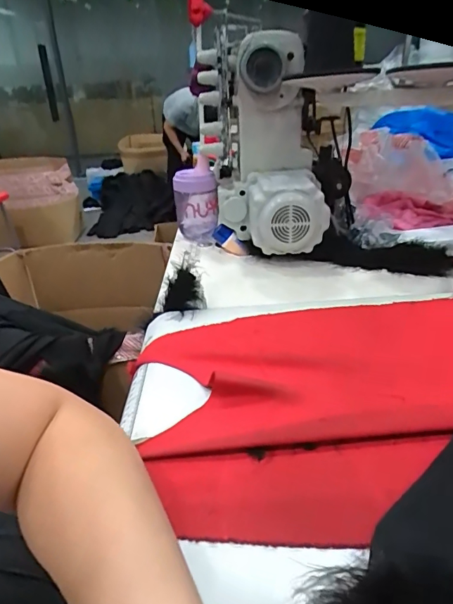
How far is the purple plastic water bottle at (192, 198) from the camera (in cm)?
83.8
